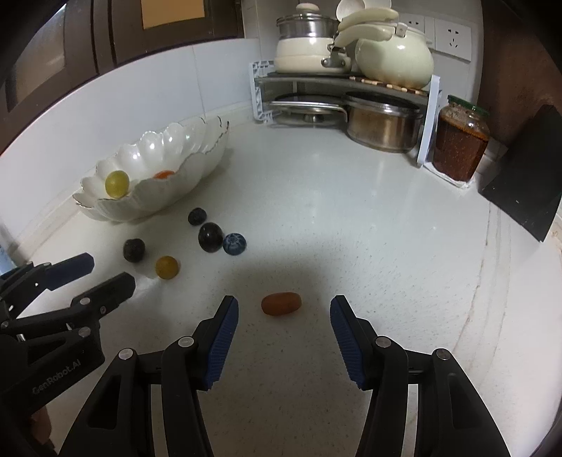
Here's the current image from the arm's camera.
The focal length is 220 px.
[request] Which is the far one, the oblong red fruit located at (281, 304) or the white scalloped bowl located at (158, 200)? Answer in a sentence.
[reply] Of the oblong red fruit located at (281, 304) and the white scalloped bowl located at (158, 200), the one with the larger depth is the white scalloped bowl.
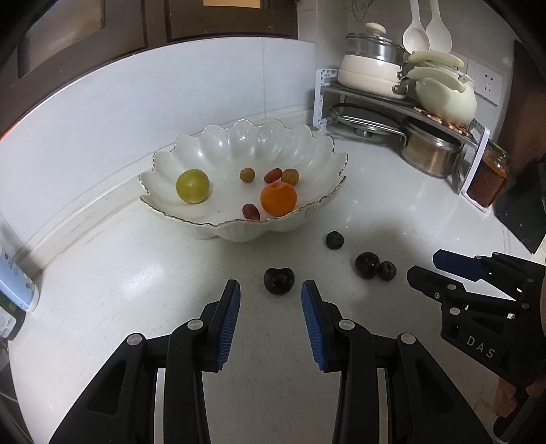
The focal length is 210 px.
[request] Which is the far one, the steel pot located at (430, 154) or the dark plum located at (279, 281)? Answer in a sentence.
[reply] Of the steel pot located at (430, 154) and the dark plum located at (279, 281), the one with the larger depth is the steel pot.
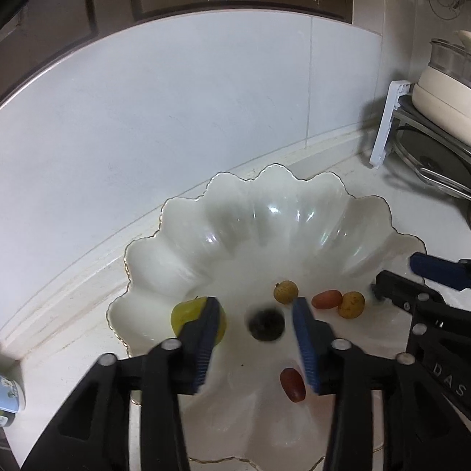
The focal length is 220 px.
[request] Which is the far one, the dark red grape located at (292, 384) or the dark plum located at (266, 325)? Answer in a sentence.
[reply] Of the dark red grape located at (292, 384) and the dark plum located at (266, 325), the one with the larger depth is the dark plum.
